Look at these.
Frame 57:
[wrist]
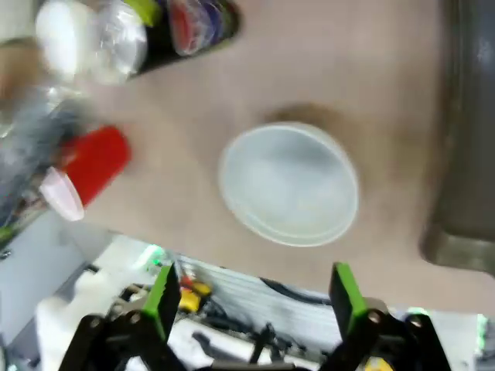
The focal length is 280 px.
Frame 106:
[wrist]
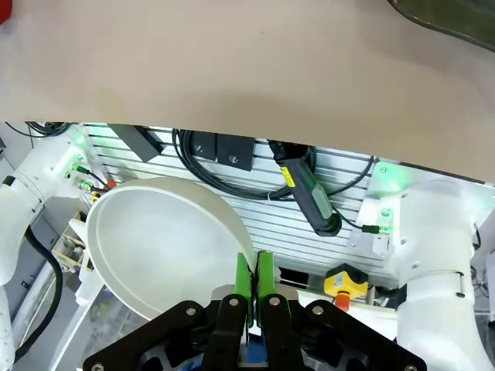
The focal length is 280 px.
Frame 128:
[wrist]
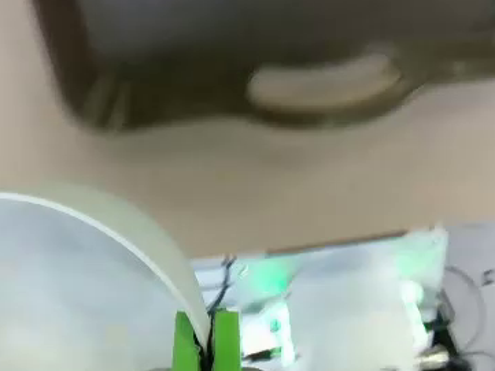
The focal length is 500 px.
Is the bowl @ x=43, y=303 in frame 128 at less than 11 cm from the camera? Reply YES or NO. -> NO
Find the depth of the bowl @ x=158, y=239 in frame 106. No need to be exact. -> 19 cm
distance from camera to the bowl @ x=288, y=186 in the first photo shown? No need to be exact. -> 27 cm
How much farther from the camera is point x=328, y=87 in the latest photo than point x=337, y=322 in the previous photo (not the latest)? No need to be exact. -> 19 cm
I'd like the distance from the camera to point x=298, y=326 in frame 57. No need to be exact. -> 70 cm
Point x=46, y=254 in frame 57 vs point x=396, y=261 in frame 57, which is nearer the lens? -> Point x=396, y=261 in frame 57
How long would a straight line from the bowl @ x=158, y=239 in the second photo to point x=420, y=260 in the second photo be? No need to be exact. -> 32 cm
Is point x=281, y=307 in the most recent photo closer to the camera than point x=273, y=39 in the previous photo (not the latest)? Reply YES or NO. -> NO
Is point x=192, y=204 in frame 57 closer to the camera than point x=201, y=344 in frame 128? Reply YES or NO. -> NO
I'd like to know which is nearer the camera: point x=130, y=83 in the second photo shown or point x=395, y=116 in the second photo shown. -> Point x=395, y=116 in the second photo shown
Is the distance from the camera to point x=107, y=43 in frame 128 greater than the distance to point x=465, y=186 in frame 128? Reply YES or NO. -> NO
